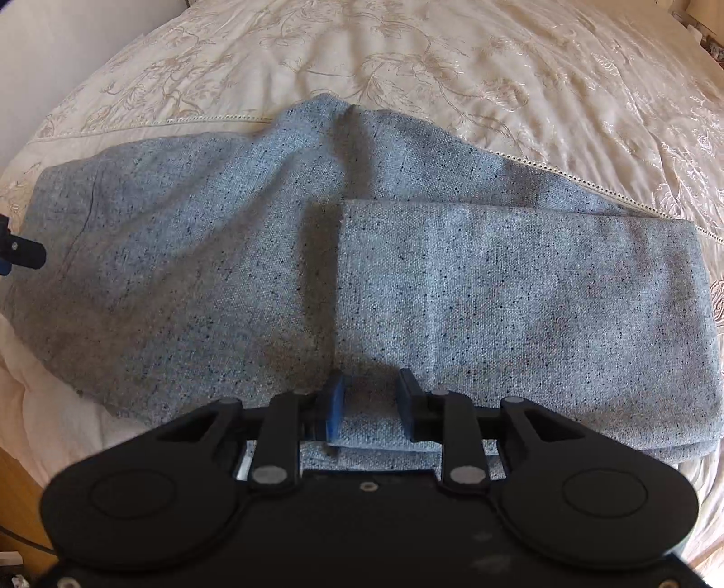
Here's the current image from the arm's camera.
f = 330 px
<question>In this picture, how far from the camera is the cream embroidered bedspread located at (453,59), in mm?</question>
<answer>Its depth is about 301 mm.</answer>
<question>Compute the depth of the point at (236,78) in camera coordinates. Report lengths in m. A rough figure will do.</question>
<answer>Looks like 0.30 m.</answer>
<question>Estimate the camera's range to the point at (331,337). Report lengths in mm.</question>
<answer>About 162 mm.</answer>
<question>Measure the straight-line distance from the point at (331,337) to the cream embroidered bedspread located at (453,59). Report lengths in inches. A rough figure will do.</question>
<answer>~13 in</answer>
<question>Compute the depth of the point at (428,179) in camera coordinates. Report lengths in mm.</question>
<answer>Maybe 211 mm.</answer>
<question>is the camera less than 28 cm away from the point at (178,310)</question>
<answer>Yes</answer>
